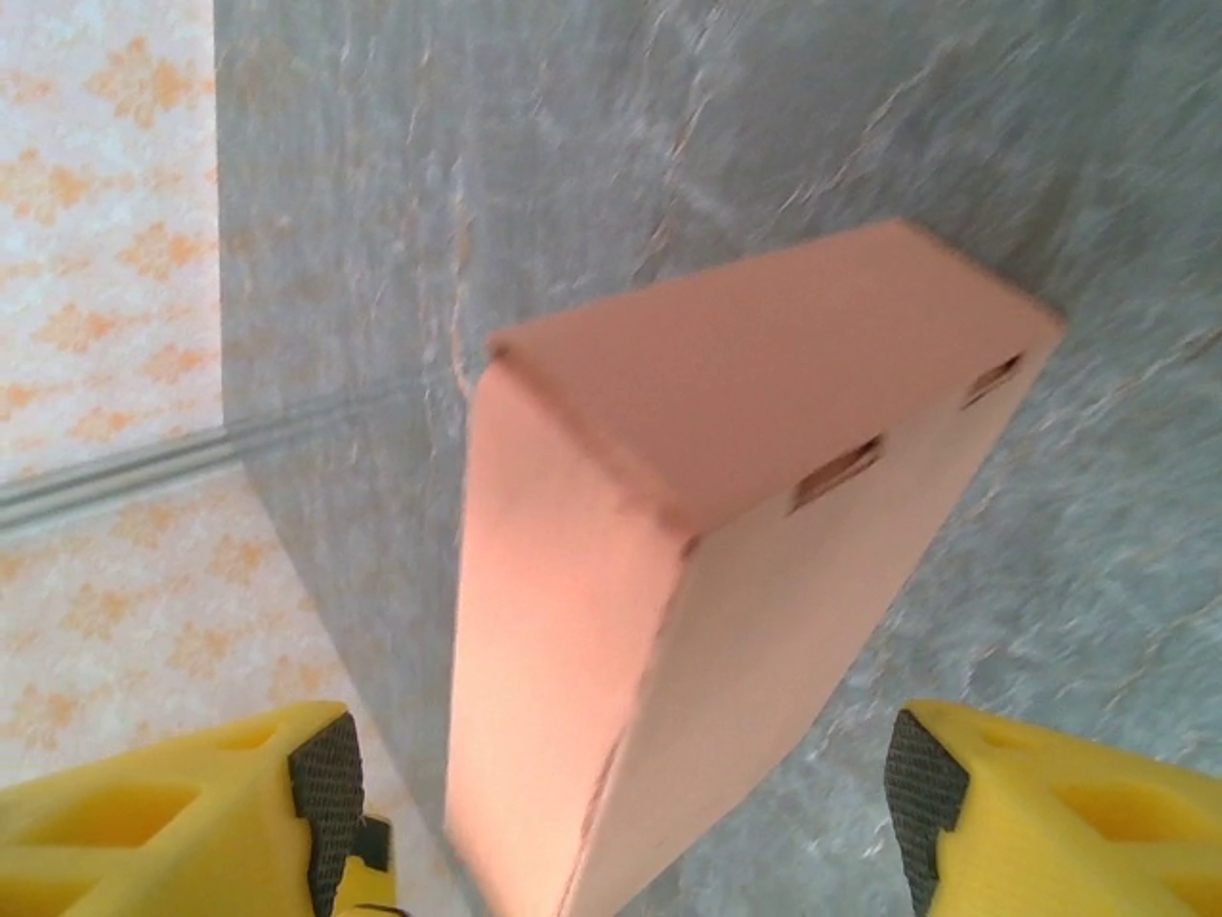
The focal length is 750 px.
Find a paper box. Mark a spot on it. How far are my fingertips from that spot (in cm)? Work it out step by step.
Where the fingertips would meet: pixel (621, 733), depth ≈ 9.3 cm
Paper box: pixel (718, 459), depth ≈ 8.9 cm
Ahead = object depth − fingertip depth = 8.9 − 9.3 = -0.4 cm
Right of the fingertips ≈ 1.2 cm
Down from the fingertips ≈ -3.4 cm
Distance = √(ahead² + right² + down²) = √((-0.4)² + 1.2² + (-3.4)²) = 3.6 cm
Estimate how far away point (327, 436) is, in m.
0.493
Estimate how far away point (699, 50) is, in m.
0.178
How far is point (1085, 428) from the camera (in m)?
0.139
